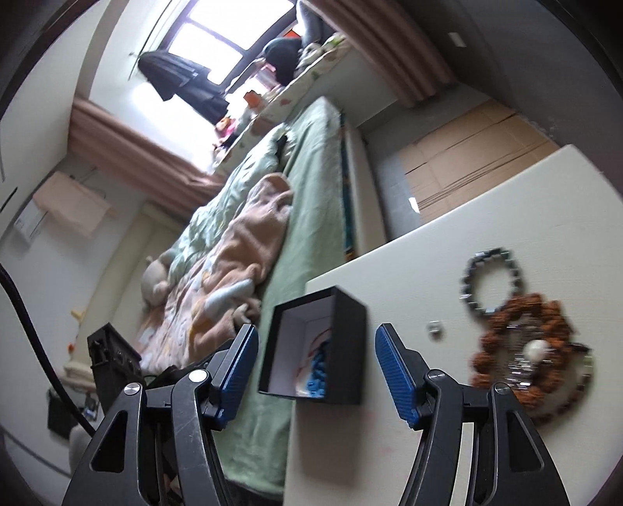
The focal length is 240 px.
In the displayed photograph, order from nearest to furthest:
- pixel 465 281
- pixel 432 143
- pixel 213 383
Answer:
pixel 213 383, pixel 465 281, pixel 432 143

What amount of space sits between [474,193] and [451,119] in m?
0.593

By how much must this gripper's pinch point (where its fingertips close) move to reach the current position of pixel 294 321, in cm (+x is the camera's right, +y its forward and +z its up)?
(-2.8, 19.0, -3.6)

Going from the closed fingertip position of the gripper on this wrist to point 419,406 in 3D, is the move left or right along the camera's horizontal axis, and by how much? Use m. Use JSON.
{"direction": "right", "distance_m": 0.035}

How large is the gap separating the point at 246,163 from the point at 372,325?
0.901 m

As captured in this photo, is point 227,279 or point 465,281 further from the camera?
point 227,279

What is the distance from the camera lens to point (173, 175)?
66.69 inches

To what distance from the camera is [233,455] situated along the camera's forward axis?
0.987 feet

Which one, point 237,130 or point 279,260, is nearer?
point 279,260

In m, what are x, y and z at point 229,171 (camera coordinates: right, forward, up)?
(-0.726, 1.822, 0.817)

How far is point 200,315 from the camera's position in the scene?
0.419 meters

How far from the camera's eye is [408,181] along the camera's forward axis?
99.5 cm

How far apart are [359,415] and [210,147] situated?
8.253 feet

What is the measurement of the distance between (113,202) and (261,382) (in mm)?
2615

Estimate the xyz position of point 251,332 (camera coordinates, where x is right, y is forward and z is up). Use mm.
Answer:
(-30, 108, -31)

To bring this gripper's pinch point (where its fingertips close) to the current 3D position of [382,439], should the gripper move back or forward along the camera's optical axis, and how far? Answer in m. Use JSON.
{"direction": "forward", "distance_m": 0.047}

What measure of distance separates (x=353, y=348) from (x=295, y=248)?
0.290 metres

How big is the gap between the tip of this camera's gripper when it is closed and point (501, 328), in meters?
0.148

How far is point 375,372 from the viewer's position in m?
0.224

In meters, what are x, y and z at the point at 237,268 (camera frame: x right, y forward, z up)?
(-0.173, 0.516, -0.001)

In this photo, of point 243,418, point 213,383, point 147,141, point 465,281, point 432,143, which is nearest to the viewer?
point 213,383

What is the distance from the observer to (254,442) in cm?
28.6

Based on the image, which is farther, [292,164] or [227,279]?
[292,164]

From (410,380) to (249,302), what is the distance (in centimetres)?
40.3

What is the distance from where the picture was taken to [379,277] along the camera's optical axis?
28.4cm

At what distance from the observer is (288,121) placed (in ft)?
4.686

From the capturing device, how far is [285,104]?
136.2cm
